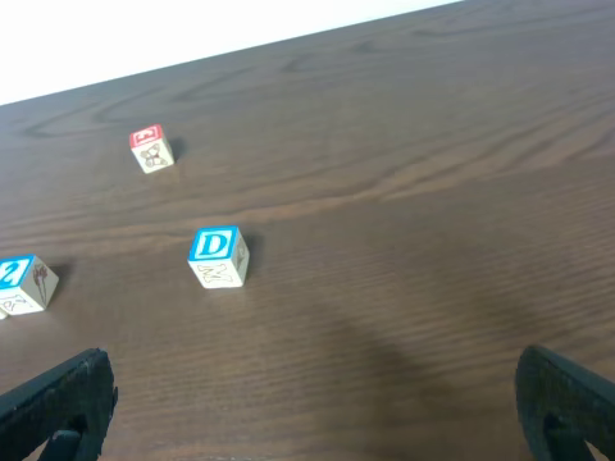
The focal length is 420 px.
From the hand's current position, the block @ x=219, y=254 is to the left.
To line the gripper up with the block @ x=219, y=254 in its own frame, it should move 5.9 cm left and 5.6 cm down.
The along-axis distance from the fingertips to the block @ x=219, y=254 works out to 16.6 cm.
